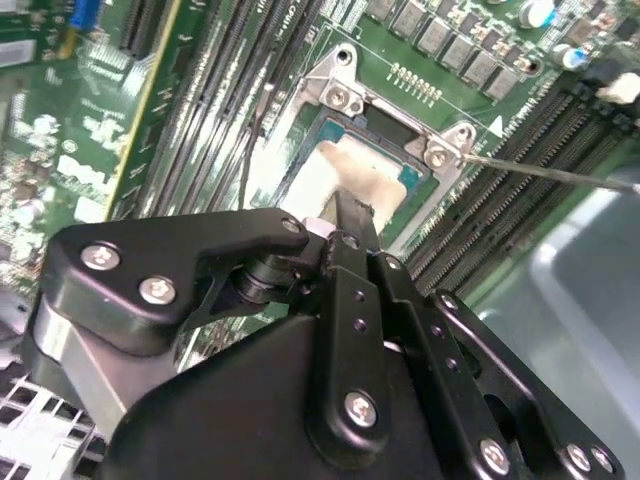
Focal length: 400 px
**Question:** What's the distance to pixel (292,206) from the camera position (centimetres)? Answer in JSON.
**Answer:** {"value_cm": 17.0}

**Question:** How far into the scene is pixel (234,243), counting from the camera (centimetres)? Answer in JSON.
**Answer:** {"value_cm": 9.6}

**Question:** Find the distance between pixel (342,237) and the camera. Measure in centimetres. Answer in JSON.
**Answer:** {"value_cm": 12.6}

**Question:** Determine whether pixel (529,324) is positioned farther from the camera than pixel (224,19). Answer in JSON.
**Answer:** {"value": true}

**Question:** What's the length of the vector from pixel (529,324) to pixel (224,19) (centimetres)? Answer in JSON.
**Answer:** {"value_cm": 17.2}

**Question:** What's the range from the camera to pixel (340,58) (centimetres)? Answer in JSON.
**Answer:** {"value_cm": 14.6}

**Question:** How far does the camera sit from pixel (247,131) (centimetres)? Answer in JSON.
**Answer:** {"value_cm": 16.0}

